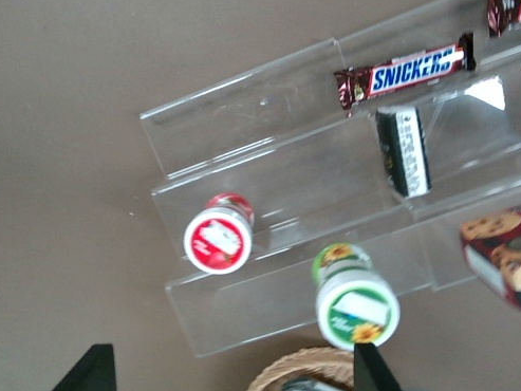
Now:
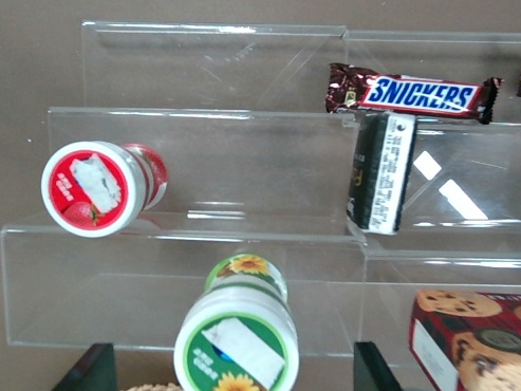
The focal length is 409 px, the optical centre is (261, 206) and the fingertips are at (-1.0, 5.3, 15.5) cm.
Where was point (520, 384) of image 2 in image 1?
out of view
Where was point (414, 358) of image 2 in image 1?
[471, 272]
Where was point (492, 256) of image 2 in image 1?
[508, 180]
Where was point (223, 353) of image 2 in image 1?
[350, 314]
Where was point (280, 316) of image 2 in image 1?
[374, 280]
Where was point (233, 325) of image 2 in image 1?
[350, 297]
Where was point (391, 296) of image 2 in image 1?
[443, 233]
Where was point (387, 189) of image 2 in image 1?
[413, 164]
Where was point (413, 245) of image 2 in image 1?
[446, 193]
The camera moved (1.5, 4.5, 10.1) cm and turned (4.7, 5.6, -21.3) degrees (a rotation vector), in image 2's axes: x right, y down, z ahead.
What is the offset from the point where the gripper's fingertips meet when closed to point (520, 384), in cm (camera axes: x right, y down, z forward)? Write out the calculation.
In image 1: out of view, so can't triangulate
Depth by eye ≈ 17.4 cm
Right of the camera ≈ 11.2 cm
Down from the camera ≈ 7.7 cm
Offset = (right, down, depth) - fingertips = (11.2, 7.7, 17.4) - (-1.0, 5.3, 15.5) = (12.2, 2.4, 1.9) cm
Between the fingers? no
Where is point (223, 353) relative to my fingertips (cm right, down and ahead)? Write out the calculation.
In image 1: (350, 314)
Lens distortion: small
Without the rotation = (350, 314) rotated by (-4.7, -5.6, 21.3) degrees = (260, 367)
Disparity in x = 260 - 223 = 37 px
Pixels from centre = 260 - 261 = -1 px
Depth = (focal length · move right - pixels from centre · move ahead) / disparity = (409 · 1.5 - (-1) · 10.1) / 37 = (613.5 - (-10.1)) / 37 = 623.6 / 37 = 16.9 cm
Right of the camera = (x - centre x) · depth / focal length = (223 - 261) · 16.9 / 409 = -1.6 cm
Down from the camera = (y - centre y) · depth / focal length = (353 - 206) · 16.9 / 409 = 6.1 cm
Offset = (right, down, depth) - fingertips = (-1.6, 6.1, 16.9) - (-1.0, 5.3, 15.5) = (-0.6, 0.8, 1.4) cm
Between the fingers? maybe
